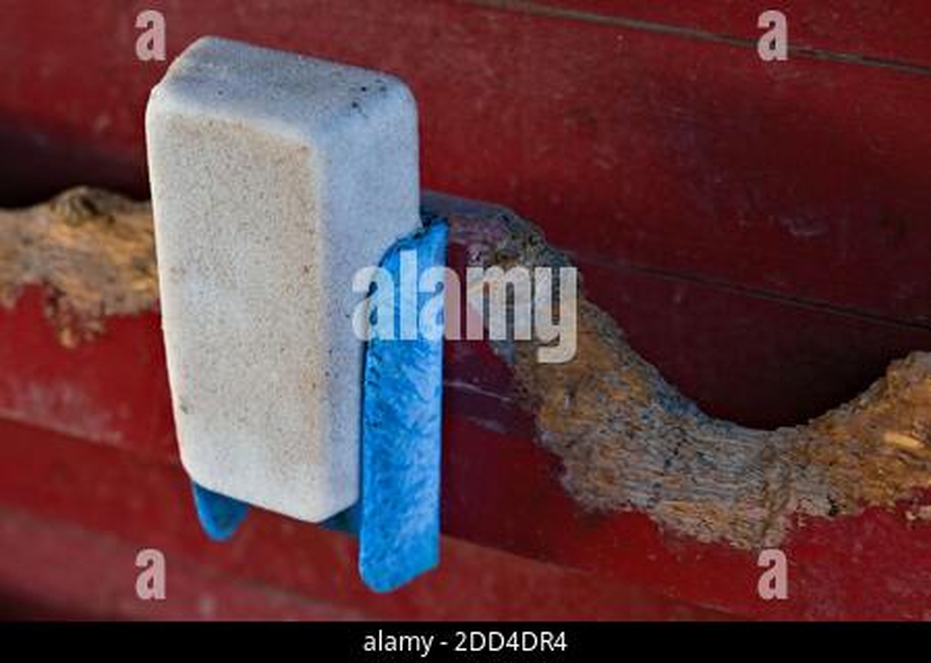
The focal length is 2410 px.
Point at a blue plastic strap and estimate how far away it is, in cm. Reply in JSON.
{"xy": [405, 429], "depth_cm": 106.6}
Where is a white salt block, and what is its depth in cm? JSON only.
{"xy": [274, 262], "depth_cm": 100.9}
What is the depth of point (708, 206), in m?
1.09
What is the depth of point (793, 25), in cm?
103.6
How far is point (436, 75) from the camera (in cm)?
112.4
